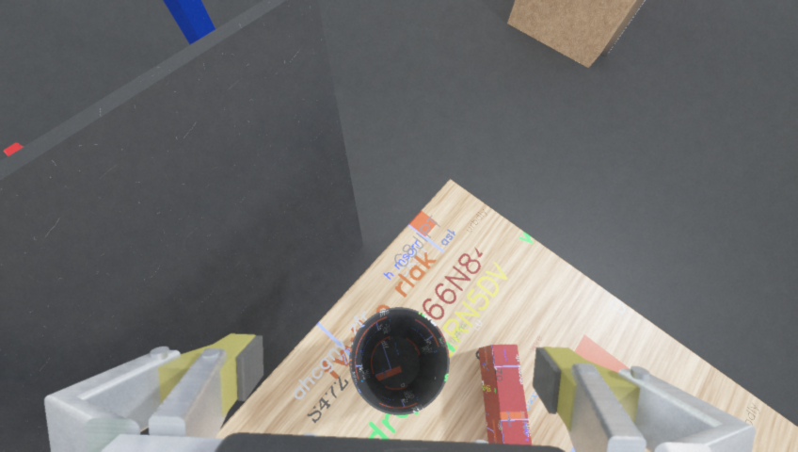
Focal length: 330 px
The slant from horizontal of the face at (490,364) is 88 degrees.
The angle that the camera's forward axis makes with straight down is 24 degrees.
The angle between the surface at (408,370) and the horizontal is 0 degrees.
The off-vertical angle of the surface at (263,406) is 90 degrees.
